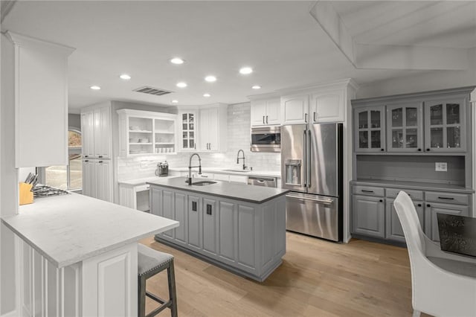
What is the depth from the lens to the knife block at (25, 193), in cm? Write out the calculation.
Opposite edges: (24, 182), (25, 204)
Actual size parallel to the image plane ≈ 21.7 cm
Size in the image = √((25 − 24)² + (204 − 182)²) = 22 px
Focal length ≈ 250 px
Distance = focal length × actual size ÷ size in the image = 250 × 21.7 ÷ 22 = 246.6 cm
